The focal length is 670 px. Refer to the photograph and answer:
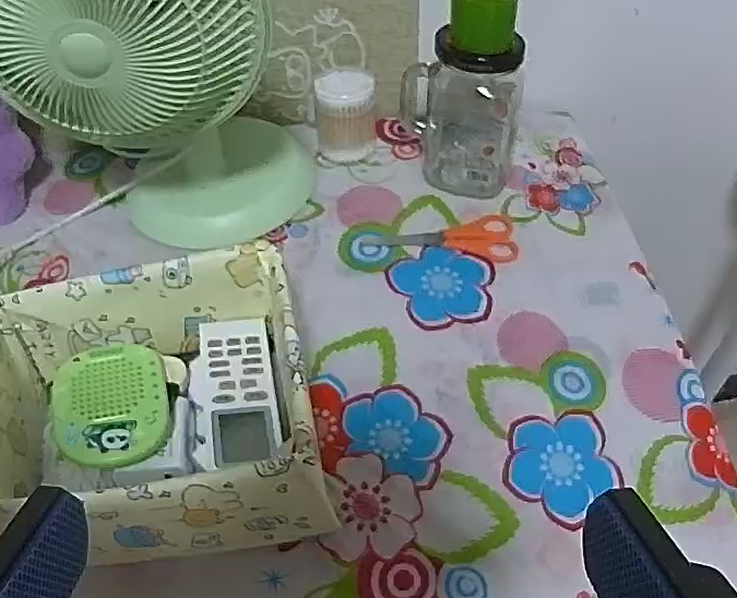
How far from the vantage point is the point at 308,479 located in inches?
12.62

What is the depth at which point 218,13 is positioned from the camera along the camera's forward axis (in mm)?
364

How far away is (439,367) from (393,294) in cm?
7.6

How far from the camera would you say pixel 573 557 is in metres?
0.375

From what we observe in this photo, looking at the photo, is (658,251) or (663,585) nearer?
(663,585)

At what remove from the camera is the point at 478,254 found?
0.545m

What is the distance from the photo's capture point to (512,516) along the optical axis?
395mm

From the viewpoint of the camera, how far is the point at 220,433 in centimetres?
37.4

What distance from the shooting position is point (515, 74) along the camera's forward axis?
0.507 metres

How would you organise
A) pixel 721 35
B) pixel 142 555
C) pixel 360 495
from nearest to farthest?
pixel 142 555 → pixel 360 495 → pixel 721 35

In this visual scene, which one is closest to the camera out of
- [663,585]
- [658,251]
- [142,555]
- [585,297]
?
[663,585]

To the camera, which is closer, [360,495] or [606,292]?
[360,495]

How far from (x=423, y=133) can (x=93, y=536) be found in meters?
0.417

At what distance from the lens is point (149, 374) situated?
0.402 m

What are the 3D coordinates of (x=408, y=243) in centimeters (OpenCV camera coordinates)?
(3.3, -4.5, 55.2)

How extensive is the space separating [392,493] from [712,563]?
0.703 feet

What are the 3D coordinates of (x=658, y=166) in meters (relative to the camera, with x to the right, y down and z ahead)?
(0.363, -0.166, 0.774)

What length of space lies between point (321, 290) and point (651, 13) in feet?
1.501

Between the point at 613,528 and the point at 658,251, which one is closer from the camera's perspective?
the point at 613,528

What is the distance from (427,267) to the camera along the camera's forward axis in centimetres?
53.5

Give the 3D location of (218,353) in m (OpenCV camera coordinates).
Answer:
(-0.094, 0.034, 0.416)

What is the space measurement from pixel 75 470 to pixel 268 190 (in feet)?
0.966

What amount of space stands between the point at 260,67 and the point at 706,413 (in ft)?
1.286
